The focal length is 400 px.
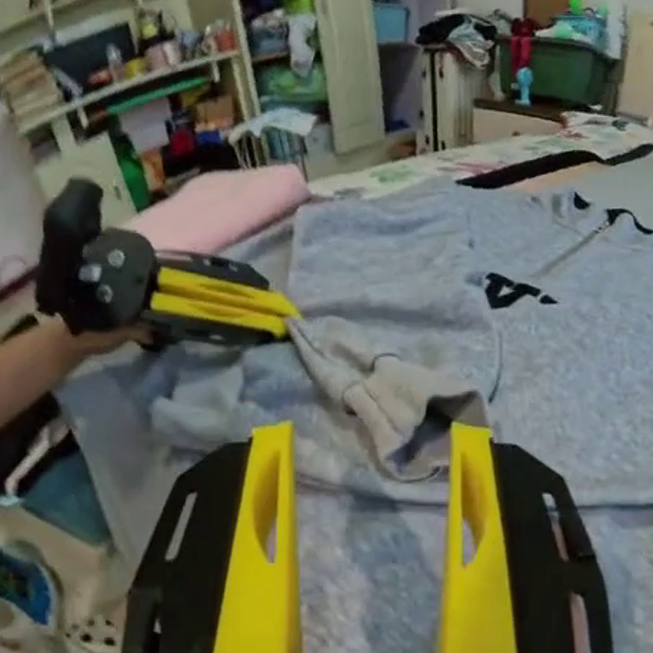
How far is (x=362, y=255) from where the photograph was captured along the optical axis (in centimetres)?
46.0

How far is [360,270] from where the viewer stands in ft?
1.41

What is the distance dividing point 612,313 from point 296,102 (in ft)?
8.28

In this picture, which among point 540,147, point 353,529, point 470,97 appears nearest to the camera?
point 353,529

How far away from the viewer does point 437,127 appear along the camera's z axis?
2.29 meters

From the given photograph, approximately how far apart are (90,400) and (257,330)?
0.668ft

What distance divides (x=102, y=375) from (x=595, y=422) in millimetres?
460

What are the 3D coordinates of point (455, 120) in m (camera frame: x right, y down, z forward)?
(0.676, -1.191, 2.128)

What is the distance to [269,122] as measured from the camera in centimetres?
193.5

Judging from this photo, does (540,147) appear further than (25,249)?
No

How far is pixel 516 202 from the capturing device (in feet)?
2.00

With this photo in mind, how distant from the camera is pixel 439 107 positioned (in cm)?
221.7

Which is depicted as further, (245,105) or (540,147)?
(245,105)

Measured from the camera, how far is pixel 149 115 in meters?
2.24

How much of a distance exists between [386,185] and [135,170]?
199.8 cm

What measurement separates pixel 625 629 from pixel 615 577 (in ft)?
0.10

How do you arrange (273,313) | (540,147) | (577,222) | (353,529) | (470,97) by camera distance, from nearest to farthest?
(353,529)
(273,313)
(577,222)
(540,147)
(470,97)

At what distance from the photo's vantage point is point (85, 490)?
0.71 metres

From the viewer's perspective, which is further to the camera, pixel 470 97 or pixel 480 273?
pixel 470 97

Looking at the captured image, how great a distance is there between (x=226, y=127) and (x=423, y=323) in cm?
238.5

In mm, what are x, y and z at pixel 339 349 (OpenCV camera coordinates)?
(10, 17, 314)

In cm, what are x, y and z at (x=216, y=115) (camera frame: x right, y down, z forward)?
(-65.4, -127.3, 227.8)

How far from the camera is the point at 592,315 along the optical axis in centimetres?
33.9
